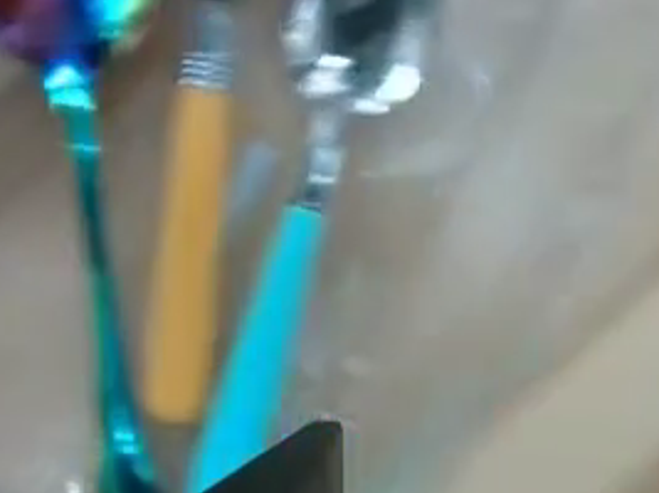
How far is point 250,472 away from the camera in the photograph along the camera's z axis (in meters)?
0.087

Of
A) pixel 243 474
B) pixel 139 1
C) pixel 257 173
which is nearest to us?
pixel 243 474

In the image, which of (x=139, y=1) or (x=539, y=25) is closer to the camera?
(x=139, y=1)

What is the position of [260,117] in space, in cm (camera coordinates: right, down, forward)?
(-1.8, -3.6, 23.3)

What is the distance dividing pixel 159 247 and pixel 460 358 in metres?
0.096

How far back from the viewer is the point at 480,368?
250mm

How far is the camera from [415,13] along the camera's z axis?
9.10 inches

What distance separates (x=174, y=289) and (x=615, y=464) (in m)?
0.155

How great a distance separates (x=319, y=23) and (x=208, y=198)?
57mm

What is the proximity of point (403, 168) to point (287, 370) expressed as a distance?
0.228 ft

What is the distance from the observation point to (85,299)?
241 mm

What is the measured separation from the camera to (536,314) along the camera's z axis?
24.9 centimetres

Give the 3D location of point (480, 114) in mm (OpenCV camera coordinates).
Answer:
(45, -39, 239)

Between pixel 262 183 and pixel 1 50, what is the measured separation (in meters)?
0.076

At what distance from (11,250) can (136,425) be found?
6.0 cm

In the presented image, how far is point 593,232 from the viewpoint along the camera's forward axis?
24.6 centimetres

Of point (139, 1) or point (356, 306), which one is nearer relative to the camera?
point (139, 1)

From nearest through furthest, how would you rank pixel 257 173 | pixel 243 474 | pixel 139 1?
pixel 243 474 → pixel 139 1 → pixel 257 173

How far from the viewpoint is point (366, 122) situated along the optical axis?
236 millimetres

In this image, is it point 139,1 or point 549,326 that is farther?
point 549,326

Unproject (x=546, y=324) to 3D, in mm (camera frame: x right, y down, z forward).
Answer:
(70, 25, 249)

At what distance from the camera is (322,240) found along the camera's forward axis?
24.0 cm

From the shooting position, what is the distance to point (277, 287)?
23.6cm
